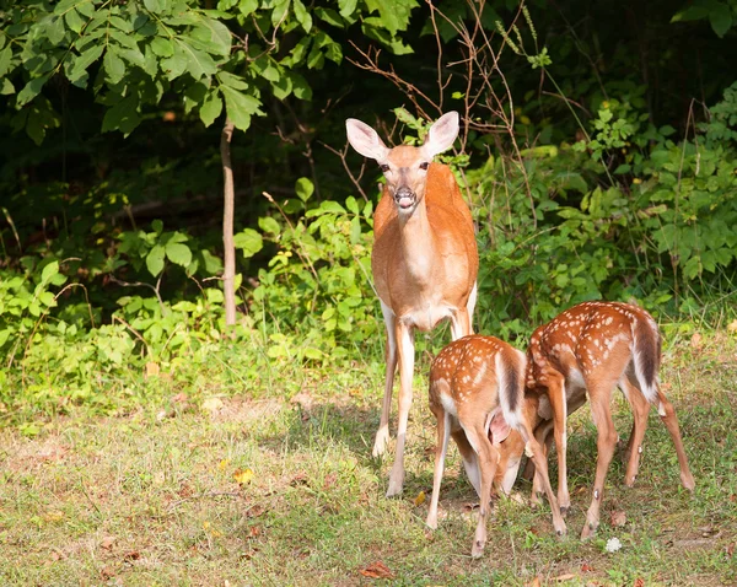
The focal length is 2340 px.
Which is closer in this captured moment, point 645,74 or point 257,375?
point 257,375

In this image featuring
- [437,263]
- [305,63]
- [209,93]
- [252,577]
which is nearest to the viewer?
[252,577]

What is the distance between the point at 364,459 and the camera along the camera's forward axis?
488 inches

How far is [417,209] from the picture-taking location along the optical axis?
11930 millimetres

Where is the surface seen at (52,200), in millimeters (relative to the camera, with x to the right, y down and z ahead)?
(-2952, -866, 21797)

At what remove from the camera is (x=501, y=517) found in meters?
10.5

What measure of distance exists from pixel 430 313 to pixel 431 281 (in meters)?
0.24

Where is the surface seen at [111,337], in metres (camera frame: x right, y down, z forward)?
(-1.81, 0.31, 16.44)

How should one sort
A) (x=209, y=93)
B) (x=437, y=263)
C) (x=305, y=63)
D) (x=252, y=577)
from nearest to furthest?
(x=252, y=577), (x=437, y=263), (x=209, y=93), (x=305, y=63)

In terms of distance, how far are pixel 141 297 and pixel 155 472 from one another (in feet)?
24.7

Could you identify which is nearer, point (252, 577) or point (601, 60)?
point (252, 577)

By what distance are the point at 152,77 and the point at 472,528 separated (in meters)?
3.79

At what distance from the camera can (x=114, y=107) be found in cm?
1443

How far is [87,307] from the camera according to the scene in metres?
18.7

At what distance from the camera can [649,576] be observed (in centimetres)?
902

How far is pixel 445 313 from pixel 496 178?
17.3 ft

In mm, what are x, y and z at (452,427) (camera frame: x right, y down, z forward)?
(389, 622, 10797)

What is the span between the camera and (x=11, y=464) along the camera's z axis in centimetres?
1340

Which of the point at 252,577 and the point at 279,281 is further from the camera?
the point at 279,281

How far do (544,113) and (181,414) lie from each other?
6.94m

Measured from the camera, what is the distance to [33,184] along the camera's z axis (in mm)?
23281

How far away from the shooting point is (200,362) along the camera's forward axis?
15937 mm

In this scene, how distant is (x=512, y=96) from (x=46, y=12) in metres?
7.33
